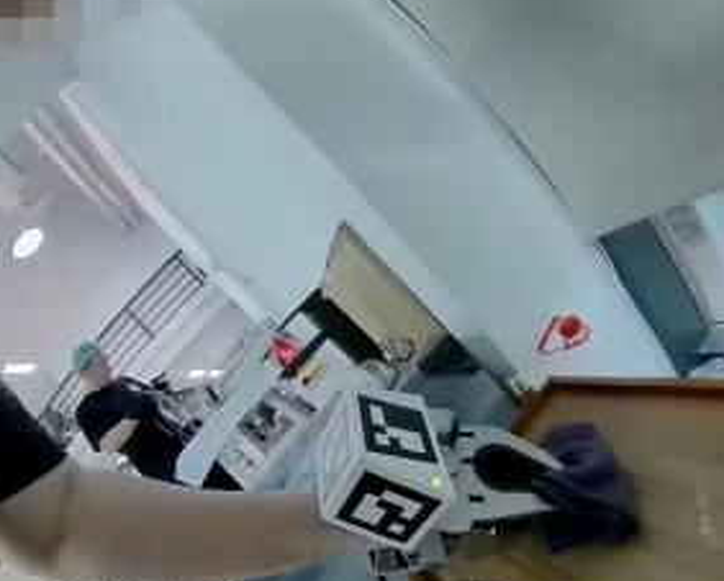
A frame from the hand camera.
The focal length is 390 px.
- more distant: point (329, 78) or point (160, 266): point (160, 266)
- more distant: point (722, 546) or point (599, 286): point (599, 286)
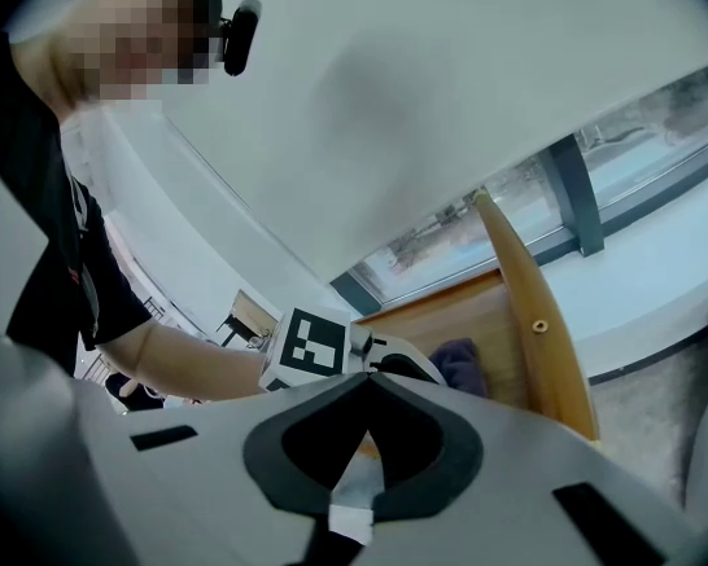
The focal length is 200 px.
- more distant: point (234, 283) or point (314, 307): point (234, 283)
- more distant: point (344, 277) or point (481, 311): point (344, 277)
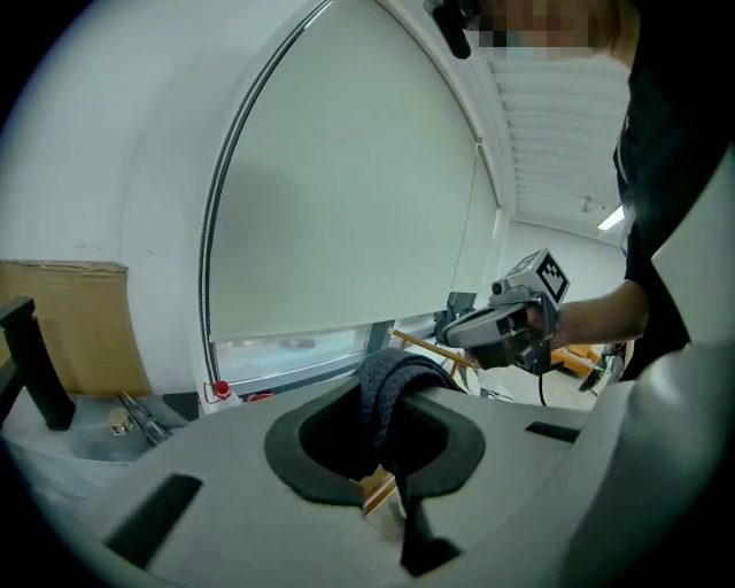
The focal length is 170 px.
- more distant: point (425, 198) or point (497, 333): point (425, 198)
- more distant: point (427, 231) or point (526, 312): point (427, 231)
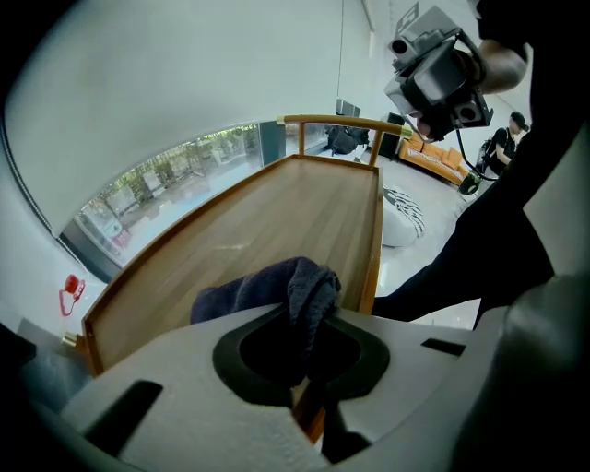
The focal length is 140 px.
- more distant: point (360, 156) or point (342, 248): point (360, 156)
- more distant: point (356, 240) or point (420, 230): point (420, 230)
